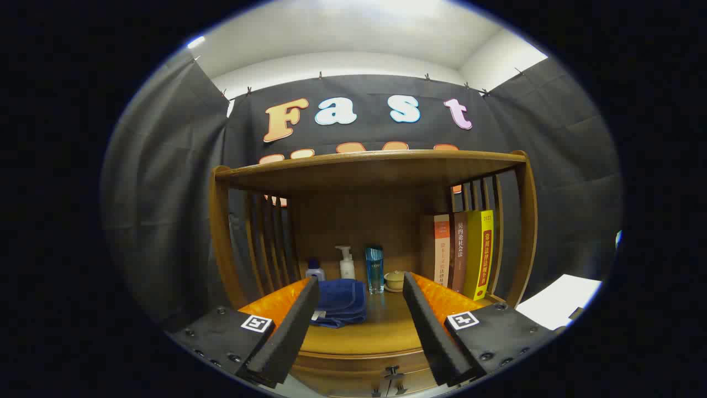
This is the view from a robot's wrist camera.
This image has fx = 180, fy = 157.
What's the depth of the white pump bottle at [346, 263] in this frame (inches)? 20.4 inches.
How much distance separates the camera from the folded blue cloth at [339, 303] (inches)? 14.0 inches.
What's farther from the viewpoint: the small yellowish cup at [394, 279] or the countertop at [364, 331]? The small yellowish cup.
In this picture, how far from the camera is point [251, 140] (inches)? 32.5 inches.
